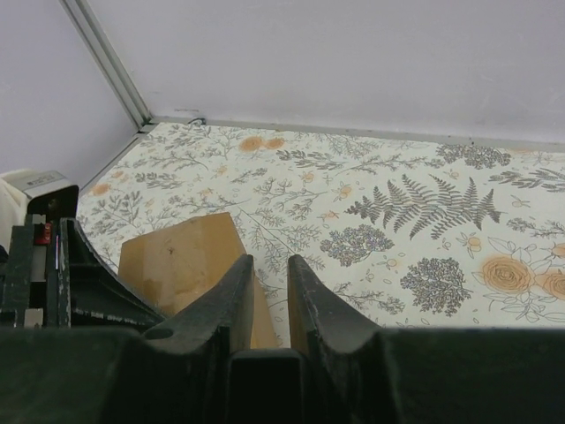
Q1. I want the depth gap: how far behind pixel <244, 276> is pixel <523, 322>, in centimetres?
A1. 19.4 cm.

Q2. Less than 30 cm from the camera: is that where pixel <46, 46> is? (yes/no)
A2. No.

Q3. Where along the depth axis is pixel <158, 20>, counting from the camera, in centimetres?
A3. 59.7 cm.

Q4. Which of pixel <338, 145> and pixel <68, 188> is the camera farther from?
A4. Pixel <338, 145>.

